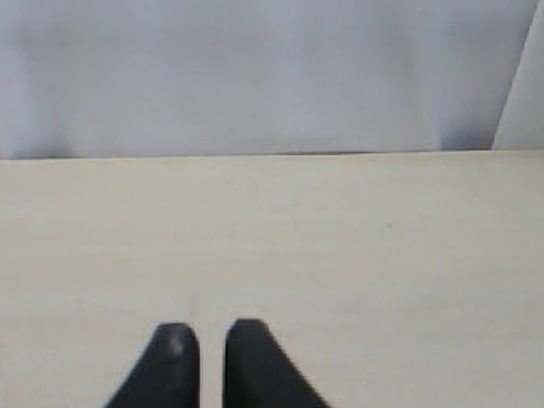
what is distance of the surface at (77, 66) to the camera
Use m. 0.675 metres
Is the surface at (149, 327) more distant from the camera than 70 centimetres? no
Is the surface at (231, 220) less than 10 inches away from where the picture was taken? no
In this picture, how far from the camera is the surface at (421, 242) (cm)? 59.7 centimetres
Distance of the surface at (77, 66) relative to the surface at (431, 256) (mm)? 337 millimetres
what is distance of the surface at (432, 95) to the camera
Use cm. 72.6 centimetres
